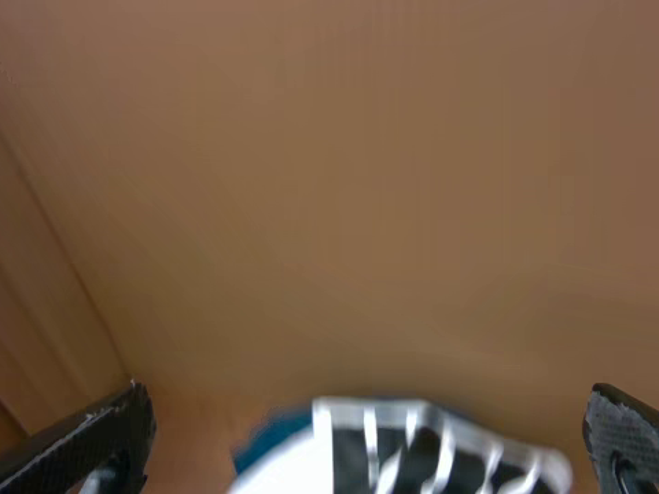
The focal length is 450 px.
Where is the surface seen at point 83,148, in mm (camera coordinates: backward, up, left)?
(-354, 74, 185)

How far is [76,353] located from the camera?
19.32 inches

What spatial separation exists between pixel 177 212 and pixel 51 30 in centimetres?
14.0

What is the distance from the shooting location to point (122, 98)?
0.314 m

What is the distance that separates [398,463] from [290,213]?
0.172 m

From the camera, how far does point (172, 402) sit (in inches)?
20.34

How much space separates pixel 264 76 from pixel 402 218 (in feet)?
0.390

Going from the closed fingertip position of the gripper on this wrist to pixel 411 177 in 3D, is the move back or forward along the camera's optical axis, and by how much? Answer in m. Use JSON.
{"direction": "forward", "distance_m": 0.167}

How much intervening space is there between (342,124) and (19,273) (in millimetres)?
344

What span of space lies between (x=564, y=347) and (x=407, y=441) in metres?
0.124

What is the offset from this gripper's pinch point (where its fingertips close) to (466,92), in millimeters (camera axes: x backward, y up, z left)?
(-132, 115, -63)

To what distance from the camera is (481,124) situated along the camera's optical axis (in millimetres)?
231

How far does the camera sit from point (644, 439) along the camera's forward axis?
70 mm

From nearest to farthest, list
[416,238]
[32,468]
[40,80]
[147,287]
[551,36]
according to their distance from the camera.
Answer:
[32,468] → [551,36] → [416,238] → [40,80] → [147,287]

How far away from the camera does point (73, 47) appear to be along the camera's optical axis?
0.310 m

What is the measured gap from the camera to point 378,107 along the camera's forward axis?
24.8cm

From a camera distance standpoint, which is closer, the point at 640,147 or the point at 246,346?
the point at 640,147

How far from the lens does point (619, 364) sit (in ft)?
0.911

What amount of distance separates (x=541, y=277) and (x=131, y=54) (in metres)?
0.294

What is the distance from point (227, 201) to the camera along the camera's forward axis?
32.5 centimetres

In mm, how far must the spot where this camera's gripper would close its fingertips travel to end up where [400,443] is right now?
197

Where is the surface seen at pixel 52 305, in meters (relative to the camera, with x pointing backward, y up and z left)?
(-0.458, -0.057, 0.268)

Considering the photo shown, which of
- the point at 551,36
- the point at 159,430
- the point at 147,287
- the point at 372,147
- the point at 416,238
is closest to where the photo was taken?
the point at 551,36

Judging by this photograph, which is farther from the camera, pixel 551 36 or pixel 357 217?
pixel 357 217

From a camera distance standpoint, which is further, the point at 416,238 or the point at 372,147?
the point at 416,238

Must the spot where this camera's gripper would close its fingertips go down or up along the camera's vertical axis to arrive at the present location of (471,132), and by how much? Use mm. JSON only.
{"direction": "up", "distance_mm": 96}

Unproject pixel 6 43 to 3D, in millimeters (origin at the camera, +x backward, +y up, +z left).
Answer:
(-329, 141, 222)
